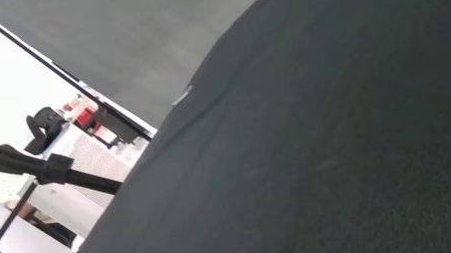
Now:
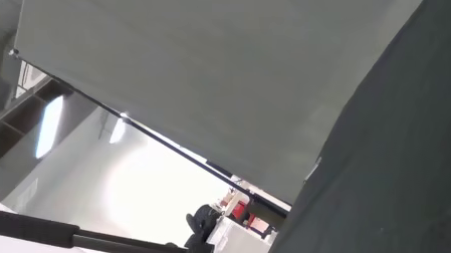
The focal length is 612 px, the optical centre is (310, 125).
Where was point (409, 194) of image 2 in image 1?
[282, 145]
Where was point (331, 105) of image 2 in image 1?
[200, 28]
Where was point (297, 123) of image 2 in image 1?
[162, 40]
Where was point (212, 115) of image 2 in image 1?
[70, 18]
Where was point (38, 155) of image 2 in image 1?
out of view
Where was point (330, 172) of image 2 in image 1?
[203, 105]
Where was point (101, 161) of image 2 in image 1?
out of view
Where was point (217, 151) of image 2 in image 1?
[72, 56]
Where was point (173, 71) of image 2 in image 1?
out of view
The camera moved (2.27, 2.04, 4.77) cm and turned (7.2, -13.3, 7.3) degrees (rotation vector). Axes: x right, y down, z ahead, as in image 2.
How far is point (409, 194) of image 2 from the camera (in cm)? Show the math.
Same point in image 1: (282, 145)
Lens distortion: small
Corrected for the turn = (282, 145) rotated by (-7.2, 13.3, -7.3) degrees = (434, 218)
Shift in x = 434 - 409 = 25 px
Pixels from centre = 434 - 310 = 124 px
Depth = (focal length × move right - pixels from centre × move ahead) / shift = (612 × 2.27 - 124 × 4.77) / 25 = (1389.24 - 591.48) / 25 = 797.76 / 25 = 31.9 cm
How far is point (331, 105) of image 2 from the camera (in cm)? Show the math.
Same point in image 1: (200, 28)
Lens distortion: small
Corrected for the turn = (200, 28) rotated by (-7.2, 13.3, -7.3) degrees = (337, 112)
Shift in y = 112 - 105 = 7 px, too small to triangulate
Depth by eye ≈ 208.1 cm
